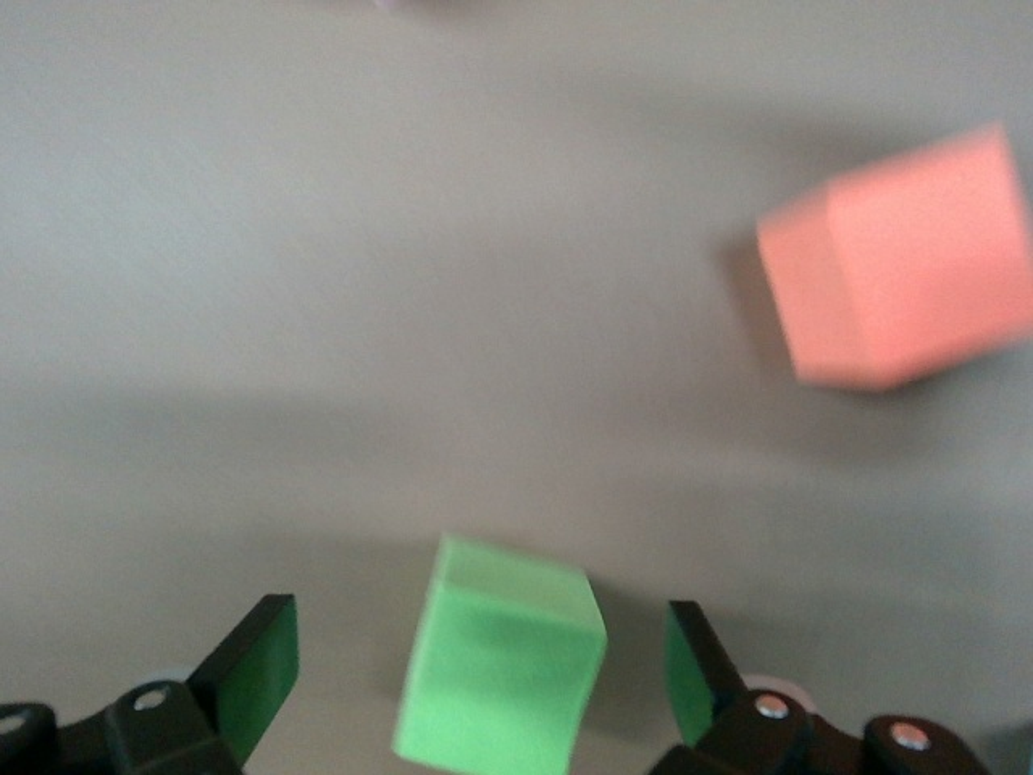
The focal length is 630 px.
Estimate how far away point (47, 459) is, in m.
0.260
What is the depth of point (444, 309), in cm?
25.7
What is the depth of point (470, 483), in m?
0.261
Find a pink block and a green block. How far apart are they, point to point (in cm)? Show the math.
Pink block: at (898, 267), depth ≈ 19.5 cm
Green block: at (510, 638), depth ≈ 20.3 cm
Difference in the image plane ≈ 17.1 cm
Depth difference = 20.3 − 19.5 = 0.8 cm
Total distance = √(difference in the image plane² + depth difference²) = √(17.1² + 0.8²) = 17.1 cm
